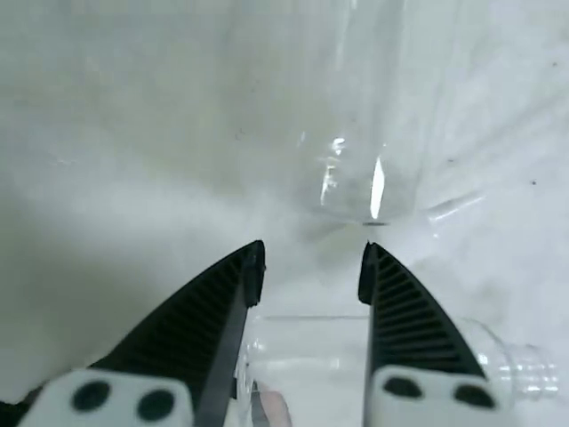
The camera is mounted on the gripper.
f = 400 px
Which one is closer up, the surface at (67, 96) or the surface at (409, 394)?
The surface at (409, 394)
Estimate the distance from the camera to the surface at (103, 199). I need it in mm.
149 millimetres
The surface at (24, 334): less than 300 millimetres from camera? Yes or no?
Yes
